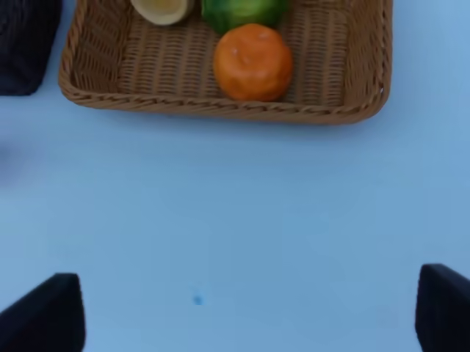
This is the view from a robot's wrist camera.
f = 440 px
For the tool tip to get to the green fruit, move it 0.01 meters left, 0.06 meters up and 0.35 meters forward.
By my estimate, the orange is 0.40 meters from the camera.
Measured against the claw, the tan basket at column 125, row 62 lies left.
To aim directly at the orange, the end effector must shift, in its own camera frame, up.
